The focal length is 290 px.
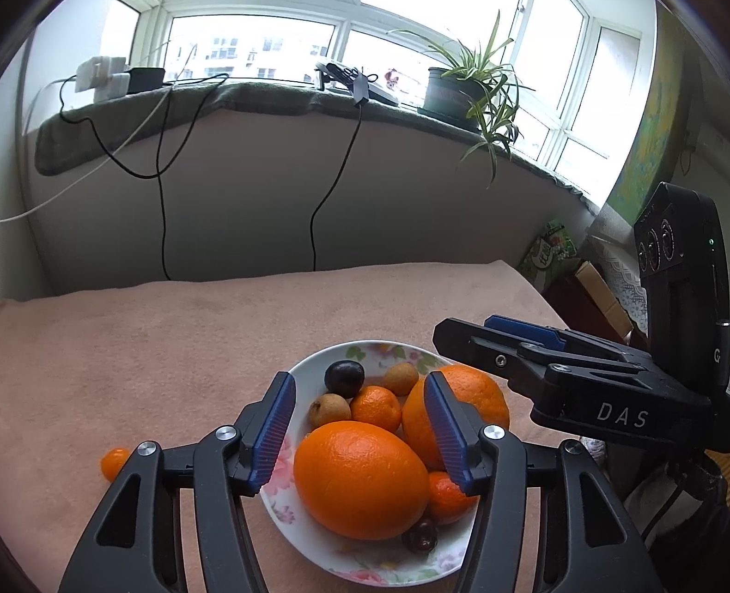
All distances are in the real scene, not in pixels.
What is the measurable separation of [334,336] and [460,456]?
19.5 centimetres

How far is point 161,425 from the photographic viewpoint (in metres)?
0.147

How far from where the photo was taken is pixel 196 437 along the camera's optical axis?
15.2 cm

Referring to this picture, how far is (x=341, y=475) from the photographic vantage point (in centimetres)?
11.0

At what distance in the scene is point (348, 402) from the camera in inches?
7.16

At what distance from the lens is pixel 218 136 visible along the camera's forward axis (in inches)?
11.03

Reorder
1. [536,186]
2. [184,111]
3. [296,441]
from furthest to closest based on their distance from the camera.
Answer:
[536,186]
[184,111]
[296,441]

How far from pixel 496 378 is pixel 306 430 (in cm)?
19.4

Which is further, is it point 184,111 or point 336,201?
point 336,201

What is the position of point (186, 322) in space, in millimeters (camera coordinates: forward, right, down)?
(219, -160, 22)

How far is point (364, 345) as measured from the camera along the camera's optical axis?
0.218 m

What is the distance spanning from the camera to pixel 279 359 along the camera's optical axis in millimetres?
222

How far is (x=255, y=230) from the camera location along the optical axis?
38.7 centimetres

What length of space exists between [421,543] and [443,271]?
0.339 m

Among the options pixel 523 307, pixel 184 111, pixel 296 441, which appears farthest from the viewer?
pixel 523 307

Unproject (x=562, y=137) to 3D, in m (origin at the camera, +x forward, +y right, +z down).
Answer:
(1.409, 1.395, -1.131)

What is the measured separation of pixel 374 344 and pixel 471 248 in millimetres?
512

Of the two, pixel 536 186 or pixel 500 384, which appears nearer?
pixel 500 384

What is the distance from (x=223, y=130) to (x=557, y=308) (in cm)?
93.0

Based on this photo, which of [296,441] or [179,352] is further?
[179,352]

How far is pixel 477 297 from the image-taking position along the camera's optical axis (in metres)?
0.364

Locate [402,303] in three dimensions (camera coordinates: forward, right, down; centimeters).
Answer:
(31.5, 4.2, 0.8)

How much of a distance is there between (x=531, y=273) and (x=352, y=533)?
87.8 cm
